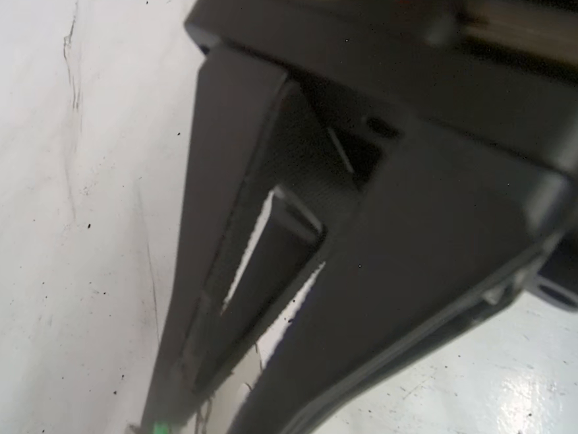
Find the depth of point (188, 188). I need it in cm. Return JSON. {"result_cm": 9.0}
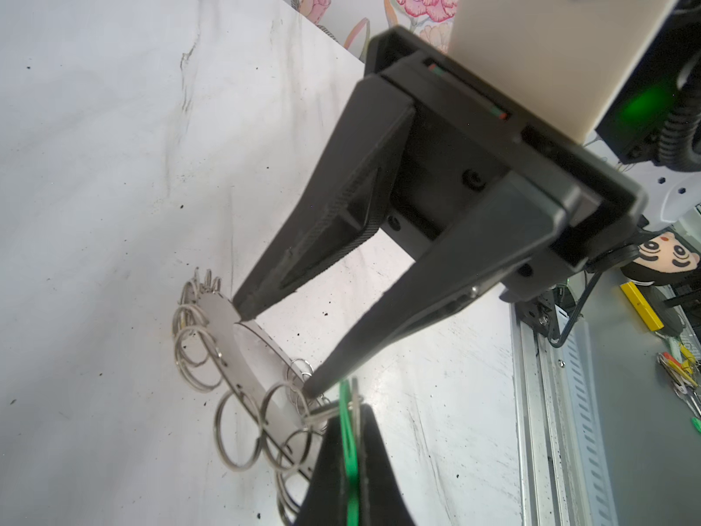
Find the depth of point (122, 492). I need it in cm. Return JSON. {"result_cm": 15.7}
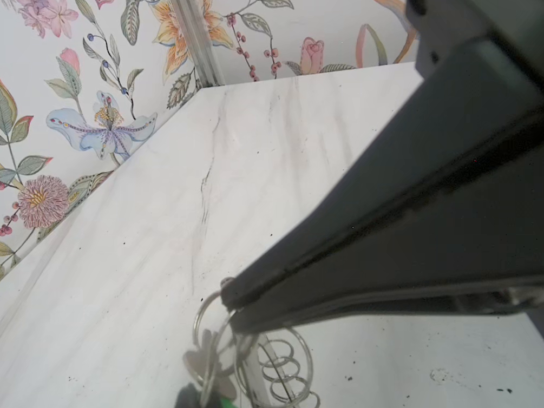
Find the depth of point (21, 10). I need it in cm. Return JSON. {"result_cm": 49.0}
